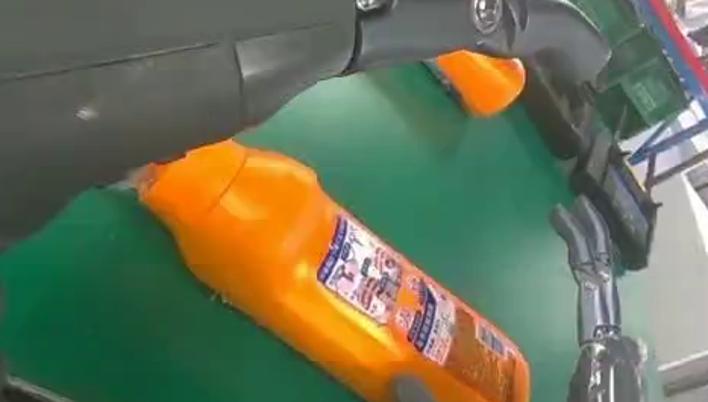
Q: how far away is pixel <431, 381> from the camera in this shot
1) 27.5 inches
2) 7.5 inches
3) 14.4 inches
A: 3
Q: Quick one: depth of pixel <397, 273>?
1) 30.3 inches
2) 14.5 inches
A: 2
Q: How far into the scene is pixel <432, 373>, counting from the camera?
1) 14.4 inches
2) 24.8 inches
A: 1
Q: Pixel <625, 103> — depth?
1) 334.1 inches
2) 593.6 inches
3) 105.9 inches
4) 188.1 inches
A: 3
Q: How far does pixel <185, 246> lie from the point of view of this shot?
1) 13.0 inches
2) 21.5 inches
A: 1
